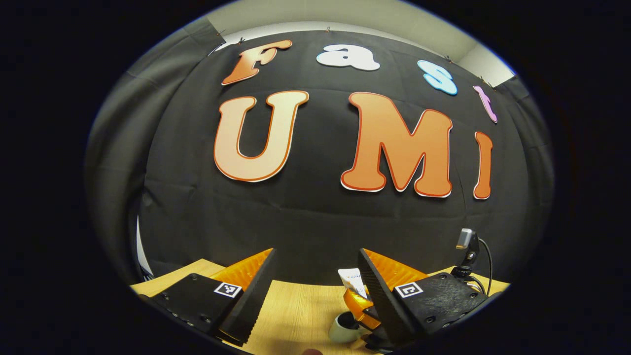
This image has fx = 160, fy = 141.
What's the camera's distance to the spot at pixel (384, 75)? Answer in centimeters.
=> 42.2 cm
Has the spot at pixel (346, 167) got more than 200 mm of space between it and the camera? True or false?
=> true
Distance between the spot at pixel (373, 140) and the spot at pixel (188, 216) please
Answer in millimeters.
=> 698 mm
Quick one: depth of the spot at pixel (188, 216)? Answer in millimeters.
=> 437 mm
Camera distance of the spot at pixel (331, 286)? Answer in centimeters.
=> 41.8 cm
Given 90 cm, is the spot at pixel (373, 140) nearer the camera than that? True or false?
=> true
